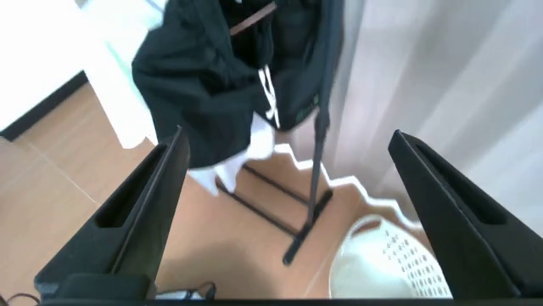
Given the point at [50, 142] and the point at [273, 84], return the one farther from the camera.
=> The point at [50, 142].
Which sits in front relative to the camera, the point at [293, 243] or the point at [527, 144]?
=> The point at [527, 144].
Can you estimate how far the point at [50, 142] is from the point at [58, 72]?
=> Approximately 53.5 centimetres.
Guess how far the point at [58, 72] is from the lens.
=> Approximately 191.9 centimetres.
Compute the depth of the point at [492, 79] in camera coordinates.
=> Approximately 57.9 centimetres.
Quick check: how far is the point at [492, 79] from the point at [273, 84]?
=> Approximately 47.5 centimetres.
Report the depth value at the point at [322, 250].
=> Approximately 117.1 centimetres.
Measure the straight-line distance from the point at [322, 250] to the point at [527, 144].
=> Approximately 78.7 centimetres.
